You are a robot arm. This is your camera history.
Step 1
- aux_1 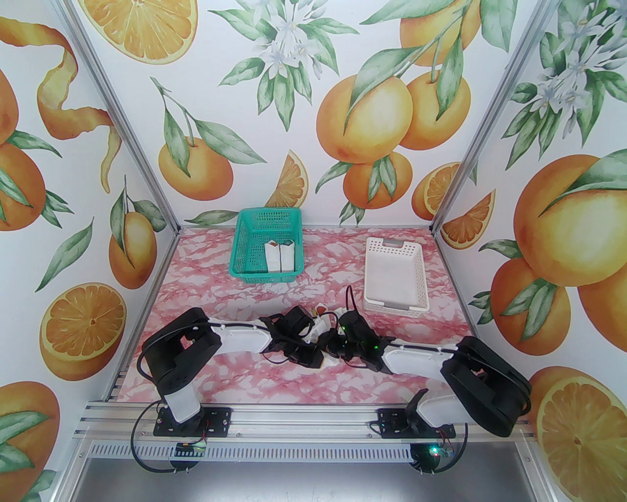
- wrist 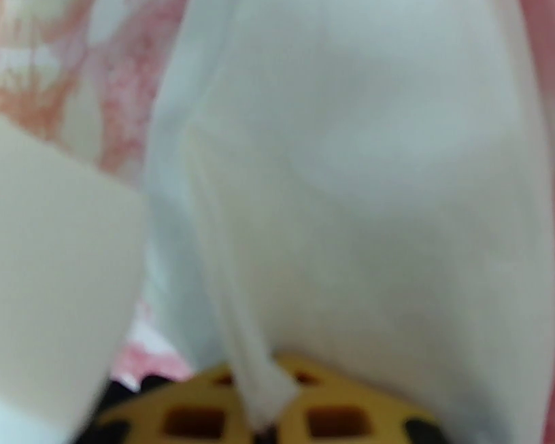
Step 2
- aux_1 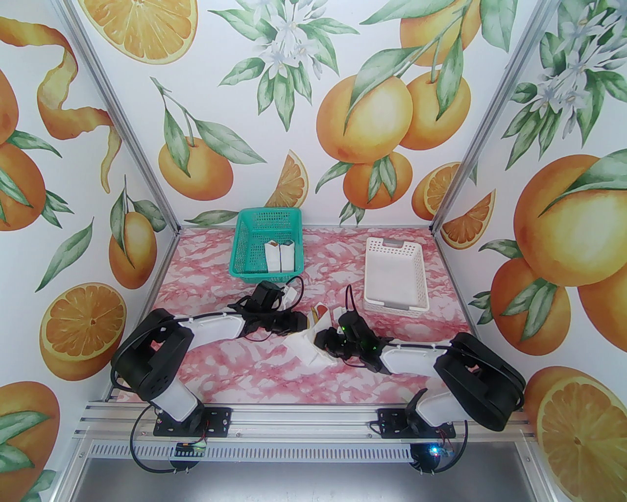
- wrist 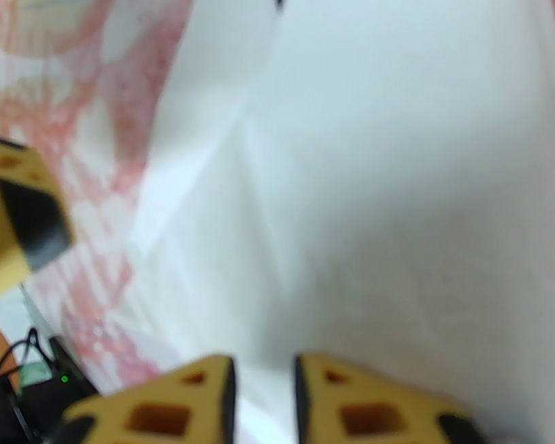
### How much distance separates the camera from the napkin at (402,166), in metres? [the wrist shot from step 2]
0.077

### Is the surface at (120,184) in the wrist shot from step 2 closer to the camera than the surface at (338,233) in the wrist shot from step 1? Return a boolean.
false

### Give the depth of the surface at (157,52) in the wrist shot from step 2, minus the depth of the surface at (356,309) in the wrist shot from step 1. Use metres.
0.044

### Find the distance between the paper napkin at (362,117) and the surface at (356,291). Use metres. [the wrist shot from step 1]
0.035

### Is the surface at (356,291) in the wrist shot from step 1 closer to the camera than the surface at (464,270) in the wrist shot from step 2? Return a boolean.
false

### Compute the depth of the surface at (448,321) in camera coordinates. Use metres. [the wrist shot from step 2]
0.075

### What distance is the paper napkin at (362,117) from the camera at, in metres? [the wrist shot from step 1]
0.080

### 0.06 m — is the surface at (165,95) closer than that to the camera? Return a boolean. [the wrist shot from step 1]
false

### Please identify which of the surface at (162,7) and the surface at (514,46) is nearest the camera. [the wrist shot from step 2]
surface at (514,46)

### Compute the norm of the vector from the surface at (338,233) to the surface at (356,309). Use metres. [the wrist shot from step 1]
0.017

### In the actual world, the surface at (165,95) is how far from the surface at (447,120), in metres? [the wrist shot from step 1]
0.094

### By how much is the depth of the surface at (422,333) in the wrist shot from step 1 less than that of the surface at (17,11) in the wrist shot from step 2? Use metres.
0.212

